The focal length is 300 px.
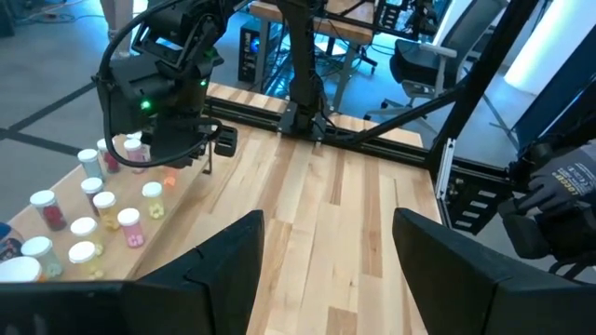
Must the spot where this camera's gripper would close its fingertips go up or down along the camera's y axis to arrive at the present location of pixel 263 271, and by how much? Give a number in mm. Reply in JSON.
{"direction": "down", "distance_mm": 149}

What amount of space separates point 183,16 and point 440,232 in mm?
346

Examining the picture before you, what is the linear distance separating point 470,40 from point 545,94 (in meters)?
1.214

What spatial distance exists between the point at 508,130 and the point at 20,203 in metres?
3.795

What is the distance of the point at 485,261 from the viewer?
0.066 metres

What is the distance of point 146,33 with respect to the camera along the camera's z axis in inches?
13.79

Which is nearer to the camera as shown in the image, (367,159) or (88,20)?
(367,159)

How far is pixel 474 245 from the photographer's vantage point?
7.5 centimetres

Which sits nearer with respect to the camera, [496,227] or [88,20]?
[496,227]

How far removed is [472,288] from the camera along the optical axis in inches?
2.54

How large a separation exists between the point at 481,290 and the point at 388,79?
3.567 metres

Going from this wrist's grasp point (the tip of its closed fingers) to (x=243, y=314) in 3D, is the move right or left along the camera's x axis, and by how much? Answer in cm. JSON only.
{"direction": "left", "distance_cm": 2.6}

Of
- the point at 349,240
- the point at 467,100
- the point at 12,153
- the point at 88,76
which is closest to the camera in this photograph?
the point at 349,240

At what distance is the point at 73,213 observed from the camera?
46.5cm

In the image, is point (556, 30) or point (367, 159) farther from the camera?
point (556, 30)

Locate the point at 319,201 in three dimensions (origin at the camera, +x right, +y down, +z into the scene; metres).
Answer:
(0.040, 0.067, 0.650)

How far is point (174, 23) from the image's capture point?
0.330 meters

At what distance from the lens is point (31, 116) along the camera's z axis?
1917 millimetres

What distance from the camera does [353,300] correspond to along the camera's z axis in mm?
490

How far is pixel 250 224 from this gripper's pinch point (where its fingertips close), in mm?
32

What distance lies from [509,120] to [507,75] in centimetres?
110.4

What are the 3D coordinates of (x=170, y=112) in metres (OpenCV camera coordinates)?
(-0.172, -0.077, 0.398)

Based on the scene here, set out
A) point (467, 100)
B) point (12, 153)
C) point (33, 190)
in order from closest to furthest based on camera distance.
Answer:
1. point (467, 100)
2. point (33, 190)
3. point (12, 153)

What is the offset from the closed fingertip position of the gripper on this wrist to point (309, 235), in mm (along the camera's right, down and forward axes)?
(6, 105, 465)

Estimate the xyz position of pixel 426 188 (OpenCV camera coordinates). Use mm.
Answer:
(312, 45, 752)

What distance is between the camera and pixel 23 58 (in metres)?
2.420

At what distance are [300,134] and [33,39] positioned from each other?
3.244 metres
